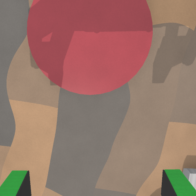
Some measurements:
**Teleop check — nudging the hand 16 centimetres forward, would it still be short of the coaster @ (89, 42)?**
no

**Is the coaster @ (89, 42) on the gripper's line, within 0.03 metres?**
no

